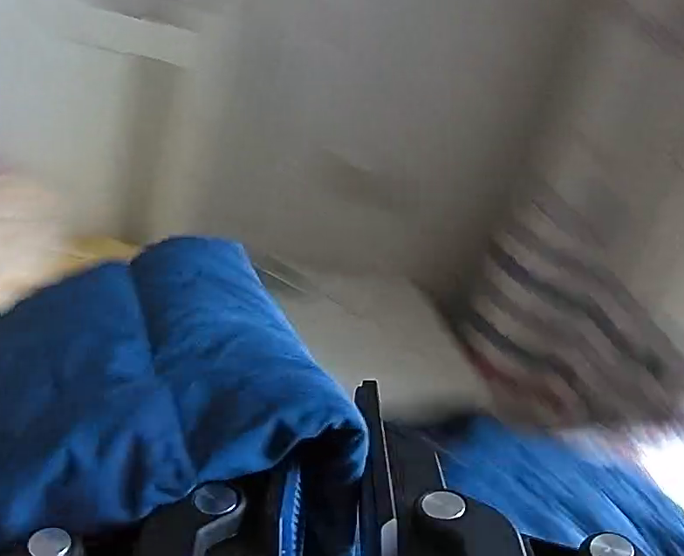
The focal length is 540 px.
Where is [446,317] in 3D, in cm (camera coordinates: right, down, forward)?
(20.1, 7.6, 103.0)

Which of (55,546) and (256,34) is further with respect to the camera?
(256,34)

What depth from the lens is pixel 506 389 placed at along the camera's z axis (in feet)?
2.970

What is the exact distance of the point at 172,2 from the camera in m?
0.827

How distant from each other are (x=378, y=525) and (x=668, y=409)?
76.9 cm

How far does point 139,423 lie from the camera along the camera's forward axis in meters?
0.083

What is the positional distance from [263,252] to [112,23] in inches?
20.95

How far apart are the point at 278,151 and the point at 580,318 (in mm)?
626

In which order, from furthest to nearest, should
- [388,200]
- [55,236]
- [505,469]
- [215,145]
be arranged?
1. [388,200]
2. [215,145]
3. [55,236]
4. [505,469]

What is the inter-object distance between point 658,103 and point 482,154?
392 mm

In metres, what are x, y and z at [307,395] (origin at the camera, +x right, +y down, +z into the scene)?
(-0.006, 0.019, 0.088)

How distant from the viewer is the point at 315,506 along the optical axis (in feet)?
0.305

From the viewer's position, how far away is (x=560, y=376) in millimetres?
905

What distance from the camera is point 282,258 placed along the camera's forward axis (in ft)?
3.532

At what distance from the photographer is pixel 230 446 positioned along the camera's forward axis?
0.259 feet

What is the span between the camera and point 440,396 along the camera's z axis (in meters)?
0.794

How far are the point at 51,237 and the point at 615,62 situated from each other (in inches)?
39.64

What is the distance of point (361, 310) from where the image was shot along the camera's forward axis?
961 millimetres

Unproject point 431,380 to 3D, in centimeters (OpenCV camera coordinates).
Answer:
(13.9, 16.1, 82.7)

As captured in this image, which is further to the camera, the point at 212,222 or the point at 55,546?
the point at 212,222

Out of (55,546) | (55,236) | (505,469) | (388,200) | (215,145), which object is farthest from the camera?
(388,200)

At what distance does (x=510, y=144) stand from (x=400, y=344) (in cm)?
50.1

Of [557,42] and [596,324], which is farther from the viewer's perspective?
[557,42]
